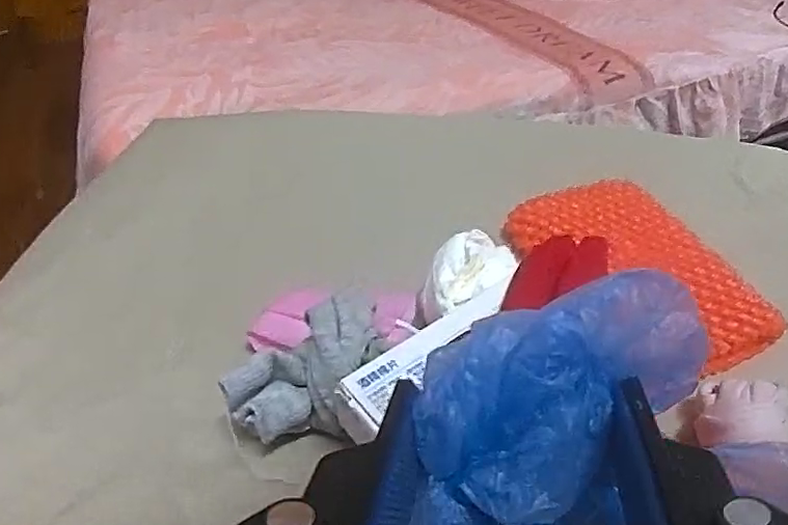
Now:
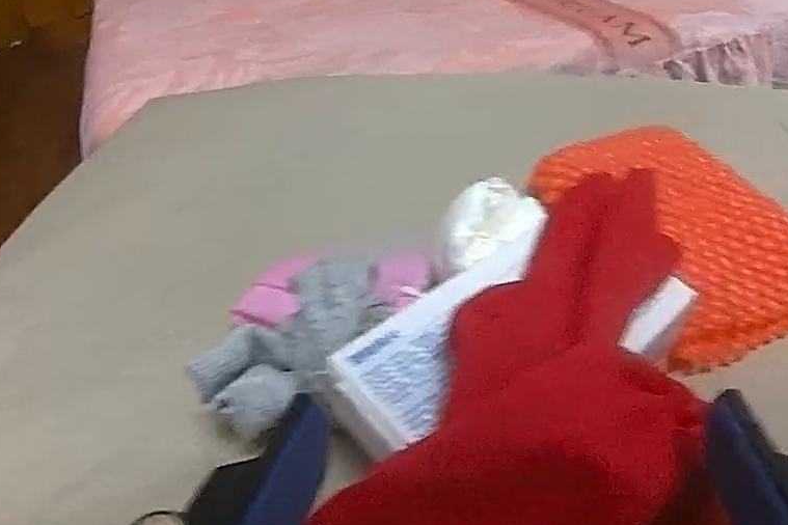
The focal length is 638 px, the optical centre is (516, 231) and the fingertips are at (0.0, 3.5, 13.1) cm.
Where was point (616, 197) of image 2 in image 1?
[573, 259]
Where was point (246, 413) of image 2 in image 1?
[267, 421]
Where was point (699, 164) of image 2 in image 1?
[653, 218]
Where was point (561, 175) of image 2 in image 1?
[532, 224]
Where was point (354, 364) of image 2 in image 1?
[362, 387]
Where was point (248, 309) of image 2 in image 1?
[263, 333]
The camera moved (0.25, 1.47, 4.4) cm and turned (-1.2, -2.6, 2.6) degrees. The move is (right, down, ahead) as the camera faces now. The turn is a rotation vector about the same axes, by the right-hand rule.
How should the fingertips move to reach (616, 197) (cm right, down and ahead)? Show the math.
Match in image 1: (573, 259)
Lens distortion: small
Corrected for the turn = (573, 259) rotated by (1.2, 2.6, -2.6) degrees = (603, 242)
Shift in y = 242 - 197 = 45 px
Pixels from centre = 242 - 231 = 11 px
Depth = (focal length × move down - pixels from centre × move ahead) / shift = (638 × 1.47 - 11 × 4.4) / 45 = (937.86 - 48.4) / 45 = 889.46 / 45 = 19.8 cm
Right of the camera = (x - centre x) × depth / focal length = (616 - 516) × 19.8 / 638 = 3.1 cm
Down from the camera = (y - centre y) × depth / focal length = (197 - 231) × 19.8 / 638 = -1.1 cm
From the fingertips = (right, down, depth) - fingertips = (3.1, -1.1, 19.8) - (0.0, 3.5, 13.1) = (3.1, -4.6, 6.7) cm
Is that point where the fingertips would close? no
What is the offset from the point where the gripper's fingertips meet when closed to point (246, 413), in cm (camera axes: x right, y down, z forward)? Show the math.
Match in image 1: (267, 421)
Lens distortion: large, but it has little effect on this depth
Corrected for the turn = (267, 421) rotated by (1.2, 2.6, -2.6) degrees = (310, 414)
Shift in x = 310 - 246 = 64 px
Pixels from centre = 310 - 516 = -206 px
Depth = (focal length × move right - pixels from centre × move ahead) / shift = (638 × 0.25 - (-206) × 4.4) / 64 = (159.5 - (-906.4)) / 64 = 1065.9 / 64 = 16.7 cm
Right of the camera ≈ -7.8 cm
Down from the camera ≈ 5.3 cm
From the fingertips = (right, down, depth) - fingertips = (-7.8, 5.3, 16.7) - (0.0, 3.5, 13.1) = (-7.8, 1.8, 3.6) cm
Is that point where the fingertips would close? no
